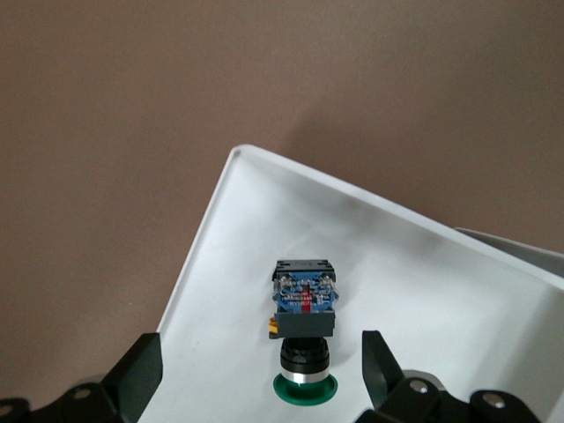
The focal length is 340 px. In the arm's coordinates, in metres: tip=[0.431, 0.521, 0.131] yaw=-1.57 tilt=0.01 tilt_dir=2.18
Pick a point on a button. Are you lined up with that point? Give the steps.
Button: pixel (304, 330)
Spot straight below the gripper: (268, 287)
Offset right in the picture ≈ 0.022 m
Offset up in the picture ≈ -0.014 m
Picture right, in the arm's axes = (cos(yaw), sin(yaw)) = (cos(-1.57), sin(-1.57)) = (0.001, -1.000)
Picture up, in the arm's axes = (-sin(yaw), cos(yaw)) = (1.000, 0.001)
Move = offset right × picture right + offset up × picture up = 0.022 × (0.001, -1.000) + (-0.014) × (1.000, 0.001) = (-0.014, -0.022) m
Target = tip + move = (0.431, 0.521) + (-0.014, -0.022) = (0.417, 0.499) m
Length of the move = √((-0.014)² + (-0.022)²) = 0.026 m
Lined up (within 0.02 m)? 0.026 ≥ 0.02, so no
